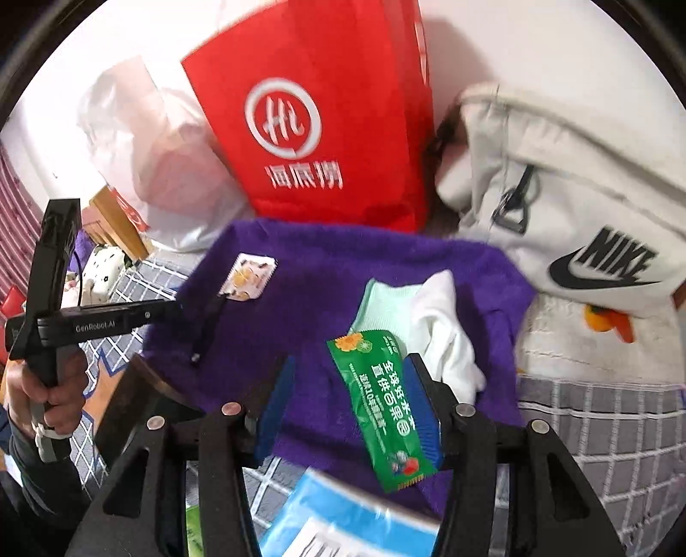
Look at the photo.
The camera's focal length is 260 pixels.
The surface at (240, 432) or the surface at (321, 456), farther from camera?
The surface at (321, 456)
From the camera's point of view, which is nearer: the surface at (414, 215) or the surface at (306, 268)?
The surface at (414, 215)
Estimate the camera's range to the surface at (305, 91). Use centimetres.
Approximately 17.0 centimeters
